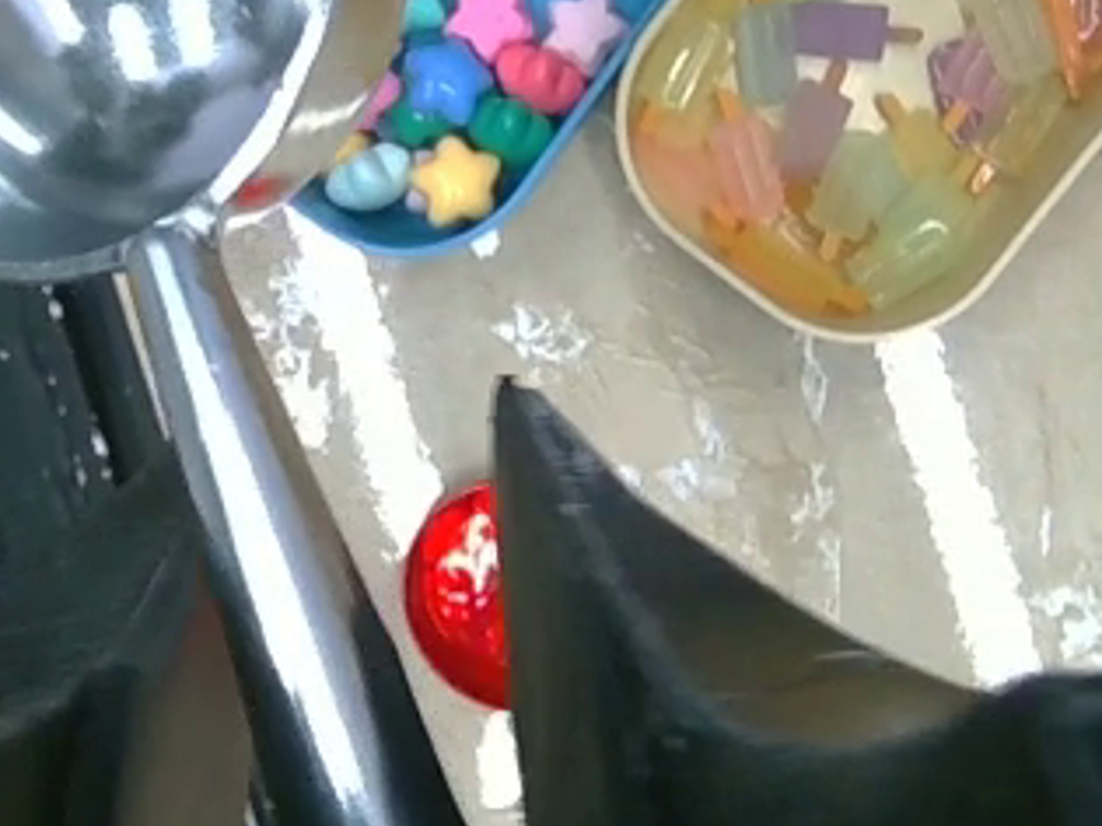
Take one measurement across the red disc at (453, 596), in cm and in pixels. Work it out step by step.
Physical span ≈ 5.2 cm
Opposite edges: (445, 502), (462, 690)
Span in the image = √((462 - 445)² + (690 - 502)²) = 189 px
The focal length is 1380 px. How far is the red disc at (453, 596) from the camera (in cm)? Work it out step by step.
Depth = focal length × physical span / span in the image = 1380 × 5.2 / 189 = 38.0 cm
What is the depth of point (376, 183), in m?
0.366
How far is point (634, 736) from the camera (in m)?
0.064
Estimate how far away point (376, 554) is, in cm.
39.6
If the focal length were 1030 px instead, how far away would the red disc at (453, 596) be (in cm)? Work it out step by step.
Depth = focal length × physical span / span in the image = 1030 × 5.2 / 189 = 28.3 cm
